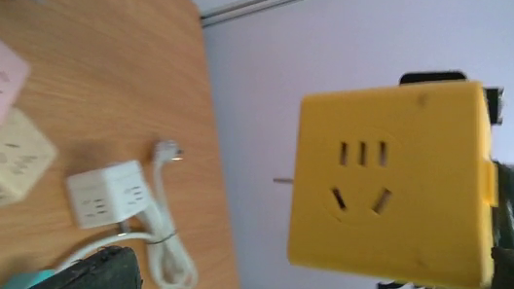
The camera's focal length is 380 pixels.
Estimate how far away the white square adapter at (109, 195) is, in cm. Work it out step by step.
True size ≈ 5.6 cm
Edge pixels: (102, 168), (117, 221)
Size in pixels = √((117 - 102)² + (221 - 168)²) = 55 px
Distance = focal length · true size / size in pixels = 380 · 5.6 / 55 = 38.7 cm
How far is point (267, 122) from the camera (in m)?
0.832
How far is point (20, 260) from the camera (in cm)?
33.0
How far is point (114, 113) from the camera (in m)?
0.496
